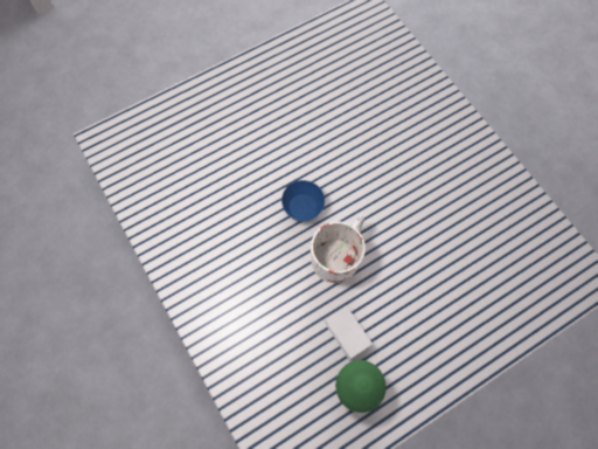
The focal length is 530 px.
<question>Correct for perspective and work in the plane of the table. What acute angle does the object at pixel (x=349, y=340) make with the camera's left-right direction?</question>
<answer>57°</answer>
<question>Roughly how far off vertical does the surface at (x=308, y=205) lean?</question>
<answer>89°</answer>
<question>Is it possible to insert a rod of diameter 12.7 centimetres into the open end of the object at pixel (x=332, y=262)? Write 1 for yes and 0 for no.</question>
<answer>0</answer>
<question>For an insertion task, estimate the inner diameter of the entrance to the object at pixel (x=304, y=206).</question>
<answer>7.2 centimetres</answer>
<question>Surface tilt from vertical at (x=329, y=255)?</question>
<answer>90°</answer>
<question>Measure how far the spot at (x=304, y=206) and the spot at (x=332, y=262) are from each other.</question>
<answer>11.1 centimetres</answer>
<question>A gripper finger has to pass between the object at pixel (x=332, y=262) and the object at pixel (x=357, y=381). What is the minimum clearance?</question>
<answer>12.7 centimetres</answer>
